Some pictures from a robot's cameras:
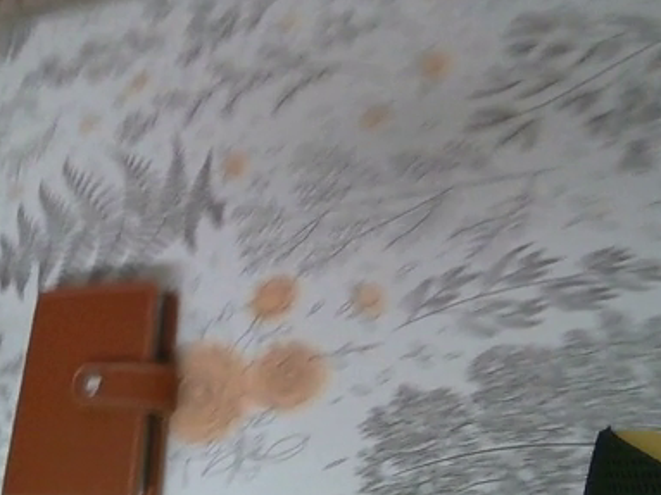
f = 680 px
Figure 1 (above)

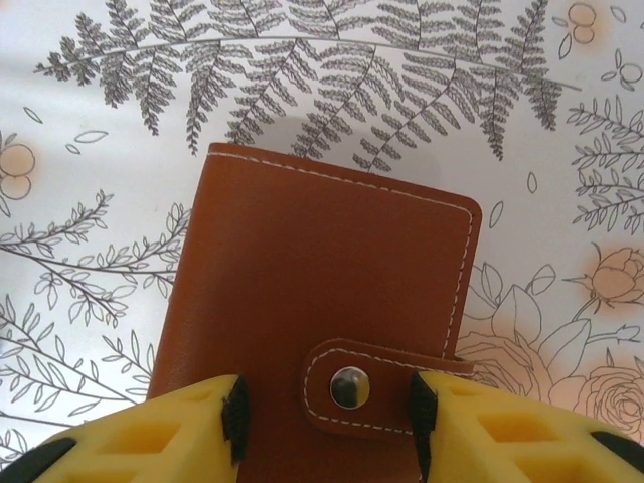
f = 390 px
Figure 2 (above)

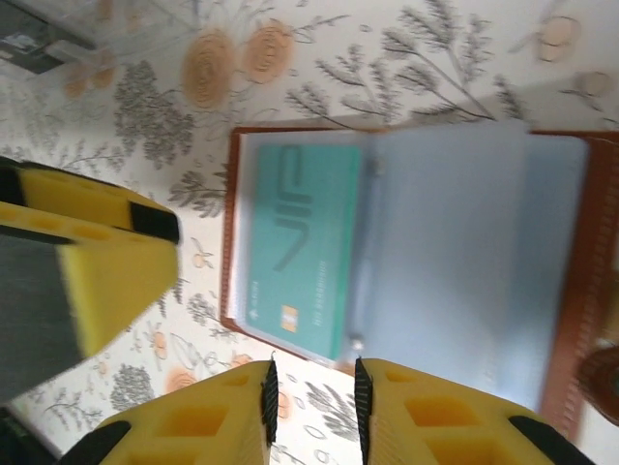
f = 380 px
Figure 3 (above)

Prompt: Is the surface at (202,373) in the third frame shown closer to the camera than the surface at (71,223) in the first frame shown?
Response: Yes.

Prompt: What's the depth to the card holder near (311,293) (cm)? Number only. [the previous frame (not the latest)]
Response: 9.3

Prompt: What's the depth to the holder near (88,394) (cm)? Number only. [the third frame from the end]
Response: 30.2

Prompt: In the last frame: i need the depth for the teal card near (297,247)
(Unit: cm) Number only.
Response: 16.5

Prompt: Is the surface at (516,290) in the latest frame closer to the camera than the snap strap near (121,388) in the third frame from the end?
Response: Yes.

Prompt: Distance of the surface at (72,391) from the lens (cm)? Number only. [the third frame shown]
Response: 31.2

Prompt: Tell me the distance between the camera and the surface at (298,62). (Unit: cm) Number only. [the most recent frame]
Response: 17.1

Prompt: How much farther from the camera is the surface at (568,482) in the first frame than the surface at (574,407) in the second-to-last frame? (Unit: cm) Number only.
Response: 15.4

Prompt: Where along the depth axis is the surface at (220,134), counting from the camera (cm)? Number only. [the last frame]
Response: 20.1

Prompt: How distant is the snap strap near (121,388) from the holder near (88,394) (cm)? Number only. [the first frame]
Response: 1.7

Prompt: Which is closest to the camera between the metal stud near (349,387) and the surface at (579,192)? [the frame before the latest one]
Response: metal stud near (349,387)

